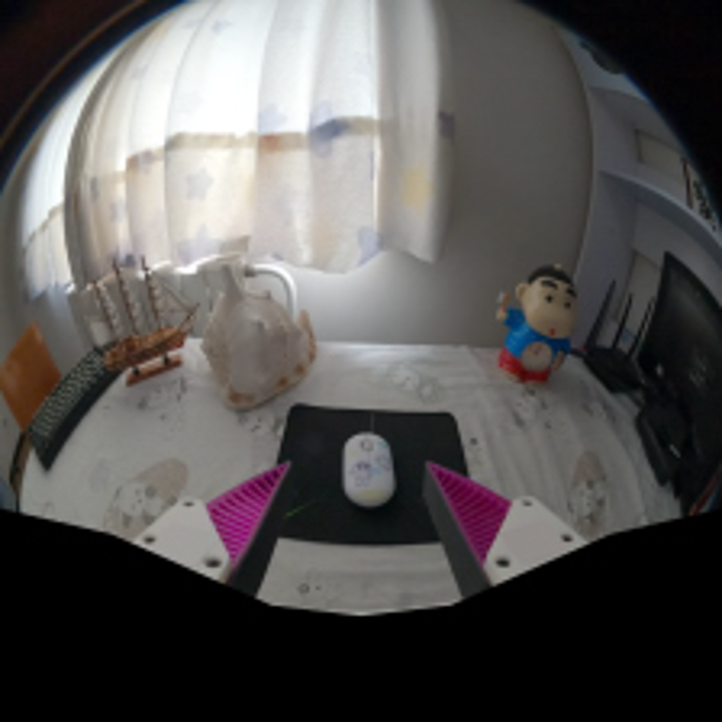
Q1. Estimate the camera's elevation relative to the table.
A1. 316 mm.

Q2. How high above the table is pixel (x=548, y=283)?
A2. 202 mm.

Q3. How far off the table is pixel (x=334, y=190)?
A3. 277 mm.

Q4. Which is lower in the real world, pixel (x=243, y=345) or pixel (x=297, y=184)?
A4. Pixel (x=243, y=345).

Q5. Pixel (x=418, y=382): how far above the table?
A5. 0 mm.

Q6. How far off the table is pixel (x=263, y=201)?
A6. 254 mm.

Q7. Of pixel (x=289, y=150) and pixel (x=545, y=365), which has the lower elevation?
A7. Pixel (x=545, y=365).

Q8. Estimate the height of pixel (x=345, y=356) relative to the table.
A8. 0 mm.

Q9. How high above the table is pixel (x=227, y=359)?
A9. 68 mm.

